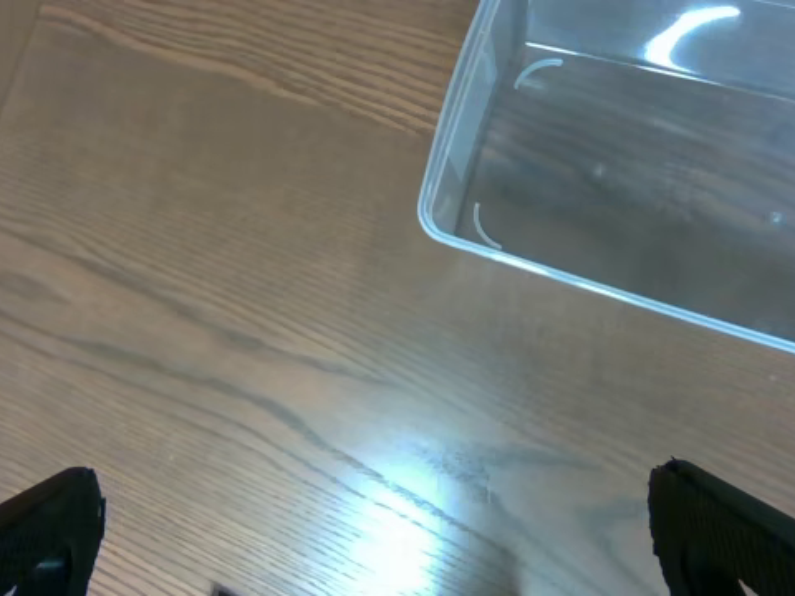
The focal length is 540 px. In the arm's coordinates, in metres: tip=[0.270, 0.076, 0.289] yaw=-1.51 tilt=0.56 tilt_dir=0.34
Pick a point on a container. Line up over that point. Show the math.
Container: at (688, 182)
Spot straight below the gripper: (461, 381)
Offset right in the picture ≈ 0.159 m
Offset up in the picture ≈ 0.142 m
Picture right, in the arm's axes = (cos(yaw), sin(yaw)) = (cos(-1.51), sin(-1.51)) = (0.061, -0.998)
Picture up, in the arm's axes = (-sin(yaw), cos(yaw)) = (0.998, 0.061)
Move = offset right × picture right + offset up × picture up = 0.159 × (0.061, -0.998) + 0.142 × (0.998, 0.061) = (0.151, -0.150) m
New position = tip + move = (0.270, 0.076) + (0.151, -0.150) = (0.421, -0.074) m
Distance to move = √(0.151² + (-0.150)²) = 0.213 m
Lined up to begin with (within 0.02 m)? 0.213 ≥ 0.02, so no
